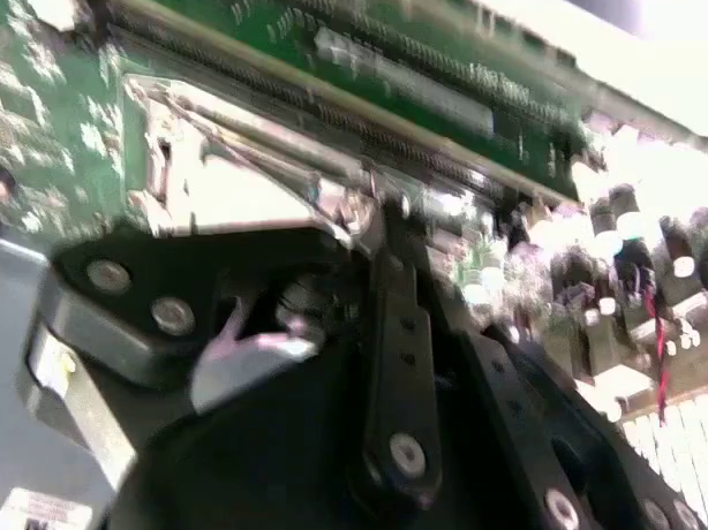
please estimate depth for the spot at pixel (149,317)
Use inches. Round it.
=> Somewhere near 3 in.
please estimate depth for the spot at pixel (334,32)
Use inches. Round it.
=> Somewhere near 4 in.
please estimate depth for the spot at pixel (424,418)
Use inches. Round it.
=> Somewhere near 3 in.
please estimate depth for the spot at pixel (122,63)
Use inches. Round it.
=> Somewhere near 6 in.
